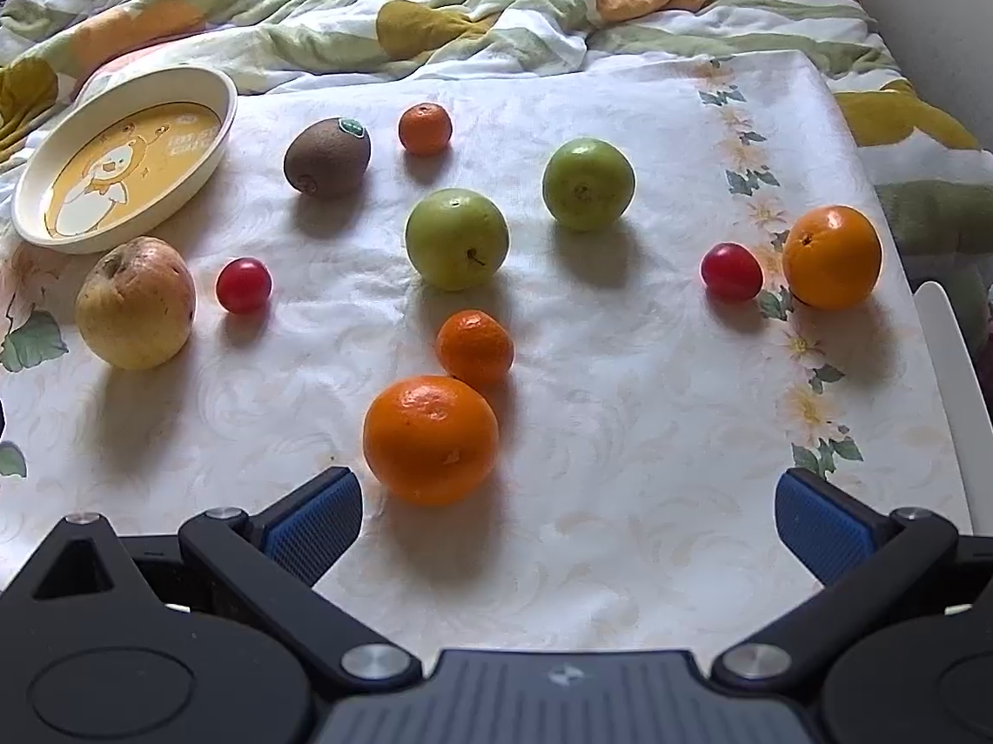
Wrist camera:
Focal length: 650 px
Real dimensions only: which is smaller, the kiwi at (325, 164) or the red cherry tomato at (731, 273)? the red cherry tomato
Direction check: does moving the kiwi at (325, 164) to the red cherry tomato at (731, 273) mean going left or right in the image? right
